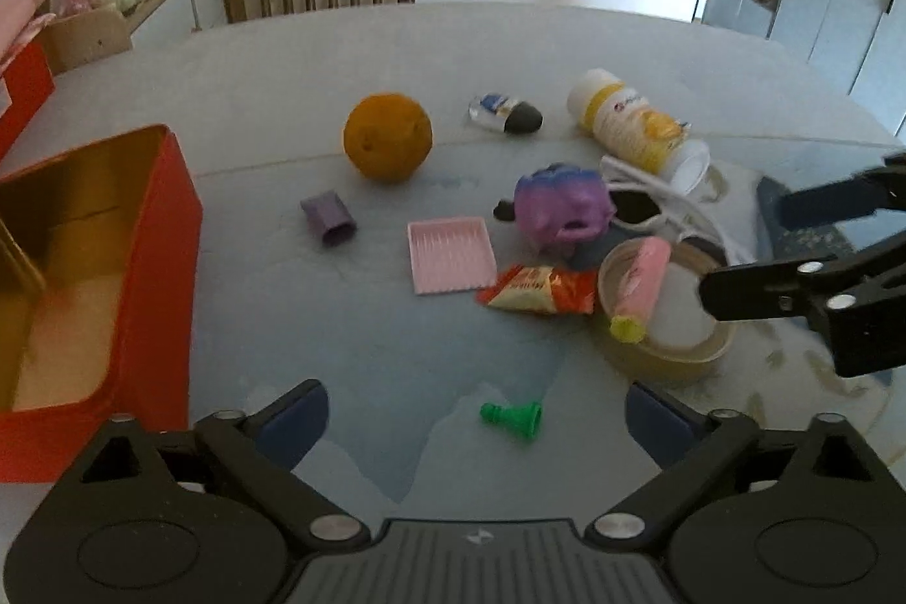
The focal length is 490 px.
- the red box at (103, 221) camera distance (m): 0.25
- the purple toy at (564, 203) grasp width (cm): 5
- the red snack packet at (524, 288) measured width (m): 0.02
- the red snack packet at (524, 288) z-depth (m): 0.23
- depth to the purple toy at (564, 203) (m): 0.23
